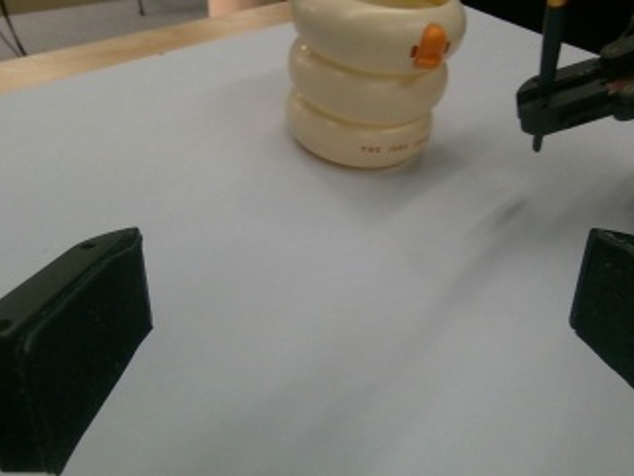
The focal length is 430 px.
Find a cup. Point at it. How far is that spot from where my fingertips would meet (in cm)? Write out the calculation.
Where the fingertips would meet: pixel (353, 245), depth ≈ 11.2 cm
Cup: pixel (375, 90), depth ≈ 24.2 cm
Forward = object depth - fingertip depth = 24.2 - 11.2 = 13.0 cm
Right of the fingertips ≈ 2.4 cm
Down from the fingertips ≈ -8.5 cm
Total distance = sqrt(forward^2 + right^2 + down^2) = sqrt(13.0^2 + 2.4^2 + (-8.5)^2) = 15.7 cm
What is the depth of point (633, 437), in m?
0.18
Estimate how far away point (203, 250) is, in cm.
22.5
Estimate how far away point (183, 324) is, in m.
0.19
